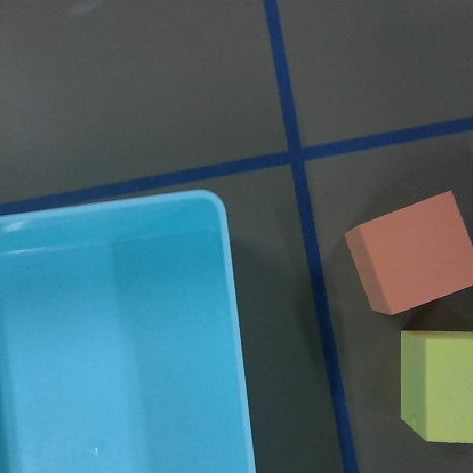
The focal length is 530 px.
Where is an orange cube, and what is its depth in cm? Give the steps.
Position in the image: (414, 256)
Opposite edges: (397, 210), (430, 300)
Size in the image = sqrt((430 - 397)**2 + (300 - 210)**2) = 96 px
Actual size ~ 6.1 cm
Depth = focal length * actual size / size in the image = 530 * 6.1 / 96 = 33.7 cm
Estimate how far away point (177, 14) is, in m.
0.409
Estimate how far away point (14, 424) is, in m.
0.399
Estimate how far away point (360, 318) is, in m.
0.392
